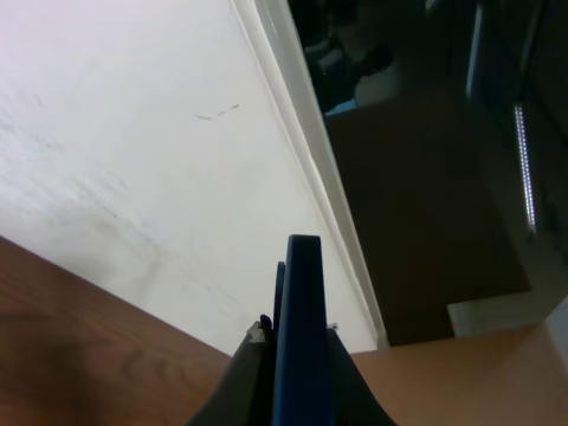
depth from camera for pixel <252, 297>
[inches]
approx. 26 inches

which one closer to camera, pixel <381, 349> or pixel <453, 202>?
pixel <453, 202>

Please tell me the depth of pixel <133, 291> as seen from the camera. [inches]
approx. 24 inches

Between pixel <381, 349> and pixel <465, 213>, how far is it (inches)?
approx. 22 inches

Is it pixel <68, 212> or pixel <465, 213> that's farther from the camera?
pixel <465, 213>

